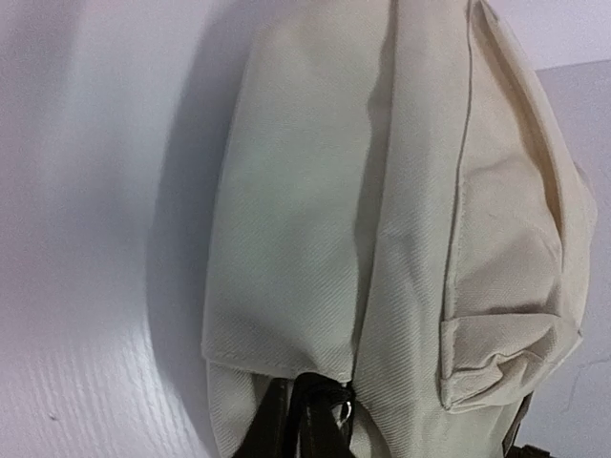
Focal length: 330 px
At what distance from the camera does the spot at pixel column 149, row 360 appear? Use a full sentence. The spot at pixel column 149, row 360 sits 14.1cm from the camera.
At what distance from the camera does the spot at pixel column 300, row 400 appear? Use a full sentence. The spot at pixel column 300, row 400 sits 7.8cm from the camera.
At what distance from the camera does the spot at pixel column 134, row 45 appear? Use a full sentence. The spot at pixel column 134, row 45 sits 13.1cm from the camera.
At what distance from the camera does the spot at pixel column 526, row 385 appear? Use a full sentence. The spot at pixel column 526, row 385 sits 20.0cm from the camera.
At what distance from the camera does the spot at pixel column 156, row 322 appear? Use a full sentence. The spot at pixel column 156, row 322 sits 14.4cm from the camera.
